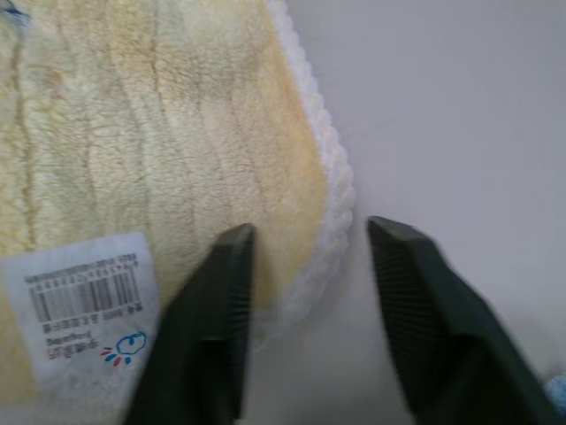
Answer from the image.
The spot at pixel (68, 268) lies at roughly 0.080 m from the camera.
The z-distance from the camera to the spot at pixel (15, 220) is 0.078 m.
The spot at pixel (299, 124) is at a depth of 0.116 m.
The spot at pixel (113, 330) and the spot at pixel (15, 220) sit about 0.033 m from each other.
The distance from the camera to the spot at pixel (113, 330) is 0.082 m.
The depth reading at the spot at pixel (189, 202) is 0.096 m.
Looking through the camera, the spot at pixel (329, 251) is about 0.106 m away.
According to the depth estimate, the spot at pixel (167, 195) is 0.094 m from the camera.
